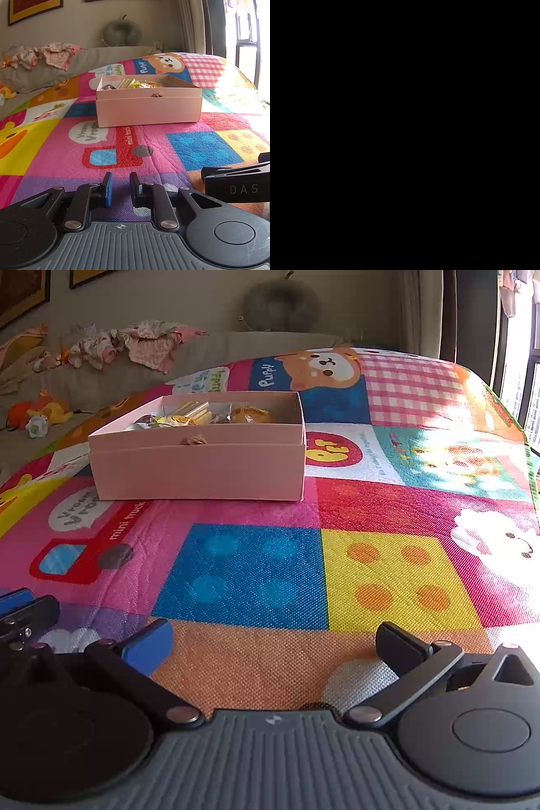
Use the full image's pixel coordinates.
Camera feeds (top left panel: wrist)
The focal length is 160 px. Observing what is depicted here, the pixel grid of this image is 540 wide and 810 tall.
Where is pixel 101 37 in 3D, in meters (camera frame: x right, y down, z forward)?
(-0.262, -0.802, 1.140)

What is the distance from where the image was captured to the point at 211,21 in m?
0.798

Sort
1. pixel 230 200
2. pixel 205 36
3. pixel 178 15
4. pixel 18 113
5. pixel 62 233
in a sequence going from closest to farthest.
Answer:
1. pixel 62 233
2. pixel 230 200
3. pixel 18 113
4. pixel 205 36
5. pixel 178 15

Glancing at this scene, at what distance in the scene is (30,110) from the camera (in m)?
0.455

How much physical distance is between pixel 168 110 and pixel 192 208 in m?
0.225

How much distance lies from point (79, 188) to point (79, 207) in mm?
22

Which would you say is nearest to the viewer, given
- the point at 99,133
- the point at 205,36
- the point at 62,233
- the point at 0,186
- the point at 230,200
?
the point at 62,233

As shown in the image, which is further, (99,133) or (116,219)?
(99,133)

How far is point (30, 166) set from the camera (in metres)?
0.177

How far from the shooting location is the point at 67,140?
24.0 cm

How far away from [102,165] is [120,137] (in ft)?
0.233

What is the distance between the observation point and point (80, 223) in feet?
0.189

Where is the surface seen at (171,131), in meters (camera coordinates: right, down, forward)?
(0.060, -0.005, 0.265)

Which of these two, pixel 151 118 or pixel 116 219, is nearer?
pixel 116 219

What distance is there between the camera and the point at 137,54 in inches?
42.05

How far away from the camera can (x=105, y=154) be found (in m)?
0.209

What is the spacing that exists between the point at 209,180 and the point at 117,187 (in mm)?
90

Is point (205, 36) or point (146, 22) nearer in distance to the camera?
point (205, 36)

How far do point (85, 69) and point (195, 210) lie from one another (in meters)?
1.204

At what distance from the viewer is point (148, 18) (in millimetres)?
1090

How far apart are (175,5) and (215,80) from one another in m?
1.035

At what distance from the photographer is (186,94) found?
27.3cm

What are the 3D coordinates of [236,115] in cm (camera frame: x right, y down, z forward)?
(25.6, -5.1, 34.7)
